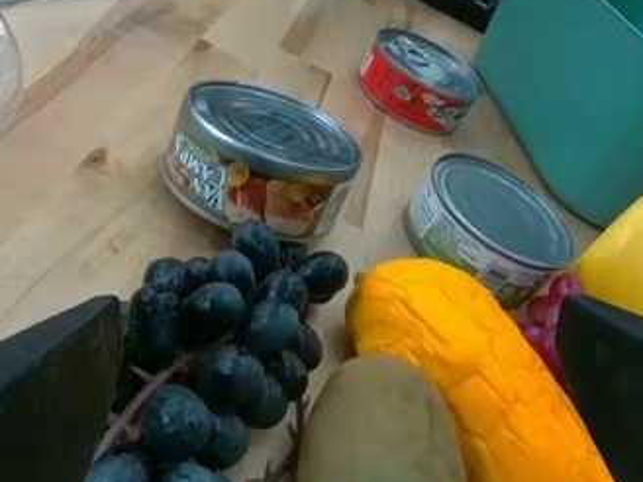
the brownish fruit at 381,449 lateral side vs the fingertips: right
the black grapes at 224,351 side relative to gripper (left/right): left
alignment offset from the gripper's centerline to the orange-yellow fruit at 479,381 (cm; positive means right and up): [5.3, -7.1]
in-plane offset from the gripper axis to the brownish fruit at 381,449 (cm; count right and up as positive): [1.6, -6.7]
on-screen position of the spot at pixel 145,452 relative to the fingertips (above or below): below
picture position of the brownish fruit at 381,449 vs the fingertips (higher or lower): lower
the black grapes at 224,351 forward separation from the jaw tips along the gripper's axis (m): 0.062
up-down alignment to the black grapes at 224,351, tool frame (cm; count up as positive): -4.6
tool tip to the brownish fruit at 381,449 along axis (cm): 4.6
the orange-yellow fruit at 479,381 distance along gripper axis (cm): 8.2
